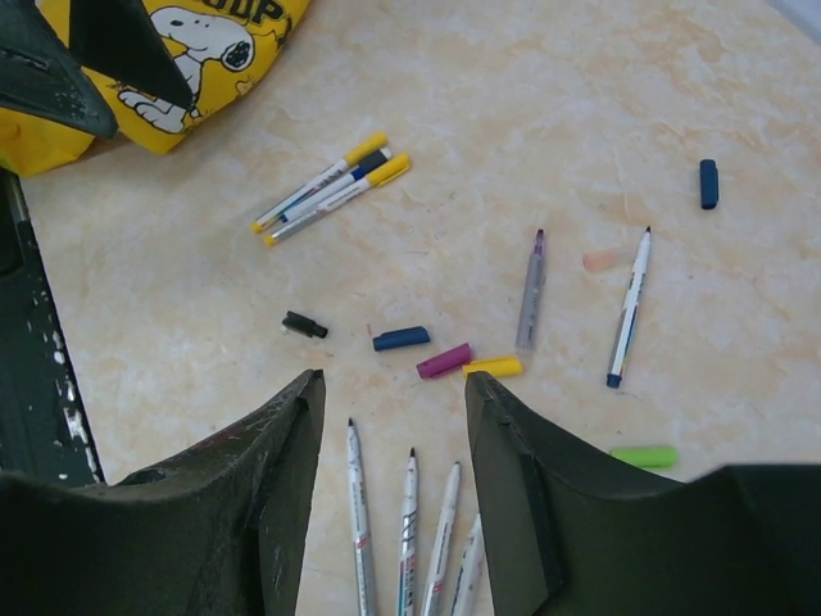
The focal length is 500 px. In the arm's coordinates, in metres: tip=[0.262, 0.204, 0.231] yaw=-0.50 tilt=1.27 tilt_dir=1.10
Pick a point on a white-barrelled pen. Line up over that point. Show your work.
White-barrelled pen: pixel (438, 570)
Going straight down, the gripper lands at: (420, 460)
Offset right in the picture ≈ 0.011 m
Offset up in the picture ≈ -0.068 m
Picture right, in the arm's axes = (cos(yaw), sin(yaw)) = (cos(-0.50), sin(-0.50)) = (0.878, -0.479)
Picture up, in the arm's axes = (-sin(yaw), cos(yaw)) = (0.479, 0.878)
Move = offset right · picture right + offset up · picture up = 0.011 · (0.878, -0.479) + (-0.068) · (0.479, 0.878) = (-0.023, -0.065) m
Target = tip + move = (0.262, 0.204) + (-0.023, -0.065) = (0.239, 0.139) m
Distance to move = √((-0.023)² + (-0.065)²) = 0.069 m
Lined up before moving (within 0.02 m)? 0.069 ≥ 0.02, so no
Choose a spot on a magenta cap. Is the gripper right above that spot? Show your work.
Magenta cap: pixel (452, 359)
Going straight down, the gripper lands at: (420, 460)
Offset right in the picture ≈ 0.023 m
Offset up in the picture ≈ 0.070 m
Picture right, in the arm's axes = (cos(yaw), sin(yaw)) = (cos(-0.50), sin(-0.50)) = (0.878, -0.479)
Picture up, in the arm's axes = (-sin(yaw), cos(yaw)) = (0.479, 0.878)
Move = offset right · picture right + offset up · picture up = 0.023 · (0.878, -0.479) + 0.070 · (0.479, 0.878) = (0.054, 0.050) m
Target = tip + move = (0.262, 0.204) + (0.054, 0.050) = (0.316, 0.254) m
Distance to move = √(0.054² + 0.050²) = 0.074 m
Lined up (within 0.02 m)? 0.074 ≥ 0.02, so no
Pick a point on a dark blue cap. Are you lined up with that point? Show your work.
Dark blue cap: pixel (408, 336)
Going straight down, the gripper lands at: (420, 460)
Offset right in the picture ≈ -0.008 m
Offset up in the picture ≈ 0.088 m
Picture right, in the arm's axes = (cos(yaw), sin(yaw)) = (cos(-0.50), sin(-0.50)) = (0.878, -0.479)
Picture up, in the arm's axes = (-sin(yaw), cos(yaw)) = (0.479, 0.878)
Move = offset right · picture right + offset up · picture up = -0.008 · (0.878, -0.479) + 0.088 · (0.479, 0.878) = (0.035, 0.081) m
Target = tip + move = (0.262, 0.204) + (0.035, 0.081) = (0.297, 0.285) m
Distance to move = √(0.035² + 0.081²) = 0.088 m
Lined up (within 0.02 m)? 0.088 ≥ 0.02, so no
